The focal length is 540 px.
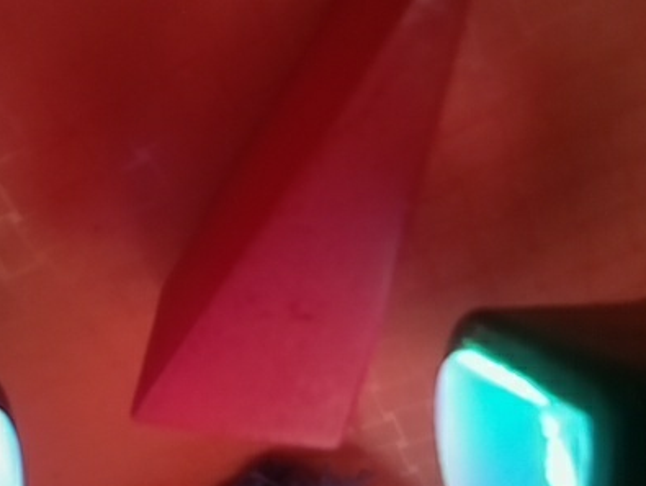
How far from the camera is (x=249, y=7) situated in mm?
68

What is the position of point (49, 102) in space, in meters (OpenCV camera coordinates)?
(-0.037, -0.019, 0.069)

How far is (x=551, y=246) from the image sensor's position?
0.088 m

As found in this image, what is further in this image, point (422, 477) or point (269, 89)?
point (422, 477)

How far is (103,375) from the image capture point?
8.8 centimetres

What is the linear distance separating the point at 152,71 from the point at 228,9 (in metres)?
0.013

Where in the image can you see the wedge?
(303,247)

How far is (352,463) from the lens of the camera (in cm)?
10.2

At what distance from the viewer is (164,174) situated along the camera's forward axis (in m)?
0.075

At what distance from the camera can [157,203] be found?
7.7cm

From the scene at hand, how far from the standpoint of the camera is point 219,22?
0.223 feet

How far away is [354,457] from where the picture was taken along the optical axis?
0.333 ft

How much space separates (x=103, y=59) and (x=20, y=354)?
0.051 m

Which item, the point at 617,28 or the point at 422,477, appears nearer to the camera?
the point at 617,28

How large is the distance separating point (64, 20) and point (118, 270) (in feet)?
0.123

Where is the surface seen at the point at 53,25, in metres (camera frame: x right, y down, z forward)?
(-0.035, -0.029, 0.065)
